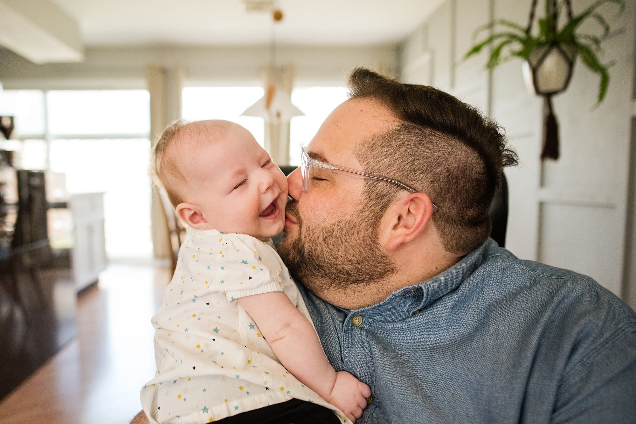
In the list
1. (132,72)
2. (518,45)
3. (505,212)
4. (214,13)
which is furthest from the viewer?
(132,72)

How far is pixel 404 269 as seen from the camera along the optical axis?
1.10 m

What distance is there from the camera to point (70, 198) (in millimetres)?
4375

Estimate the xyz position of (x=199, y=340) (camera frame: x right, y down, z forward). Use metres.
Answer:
(-0.26, 0.29, 0.89)

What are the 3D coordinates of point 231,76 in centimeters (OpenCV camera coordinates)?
(-139, -219, 645)

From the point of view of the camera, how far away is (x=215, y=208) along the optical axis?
1000mm

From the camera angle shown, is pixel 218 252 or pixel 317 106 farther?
pixel 317 106

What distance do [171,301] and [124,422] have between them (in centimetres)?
167

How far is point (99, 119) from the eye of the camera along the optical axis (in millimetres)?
6645

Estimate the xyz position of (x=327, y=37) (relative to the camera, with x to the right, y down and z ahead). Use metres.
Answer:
(0.14, -2.66, 6.11)

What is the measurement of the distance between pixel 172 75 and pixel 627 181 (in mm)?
6111

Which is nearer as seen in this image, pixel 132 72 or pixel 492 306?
pixel 492 306

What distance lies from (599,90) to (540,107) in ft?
2.96

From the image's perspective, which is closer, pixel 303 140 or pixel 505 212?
pixel 505 212

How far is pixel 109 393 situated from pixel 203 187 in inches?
85.9

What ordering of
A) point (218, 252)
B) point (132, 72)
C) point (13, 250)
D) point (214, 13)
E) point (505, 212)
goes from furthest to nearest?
point (132, 72) > point (214, 13) > point (13, 250) > point (505, 212) > point (218, 252)

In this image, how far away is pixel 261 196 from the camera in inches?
40.1

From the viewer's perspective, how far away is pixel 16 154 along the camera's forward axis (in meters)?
3.05

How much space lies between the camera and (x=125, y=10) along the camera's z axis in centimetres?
499

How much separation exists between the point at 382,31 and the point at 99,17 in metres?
3.84

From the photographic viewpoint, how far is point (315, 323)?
41.7 inches

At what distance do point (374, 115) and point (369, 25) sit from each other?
16.9ft

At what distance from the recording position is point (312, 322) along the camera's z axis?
1029 millimetres
